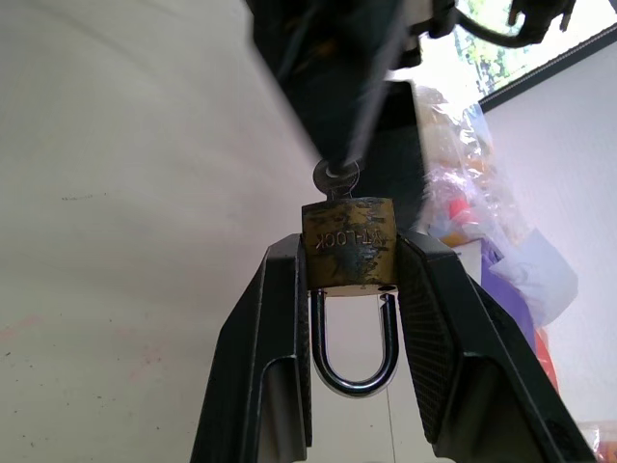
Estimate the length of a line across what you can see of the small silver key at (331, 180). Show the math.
Real size ~ 1.2 cm
Edges: (313, 180), (357, 181)
Size in the image = sqrt((357 - 313)**2 + (181 - 180)**2) = 44 px
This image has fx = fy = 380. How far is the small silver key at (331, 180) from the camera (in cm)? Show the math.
Depth = focal length * real size / size in the image = 380 * 1.2 / 44 = 10.4 cm
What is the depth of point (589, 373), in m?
0.531
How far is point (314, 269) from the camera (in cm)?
9.3
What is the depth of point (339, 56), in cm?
8.7
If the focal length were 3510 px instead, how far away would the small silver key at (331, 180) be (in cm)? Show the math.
Depth = focal length * real size / size in the image = 3510 * 1.2 / 44 = 95.7 cm
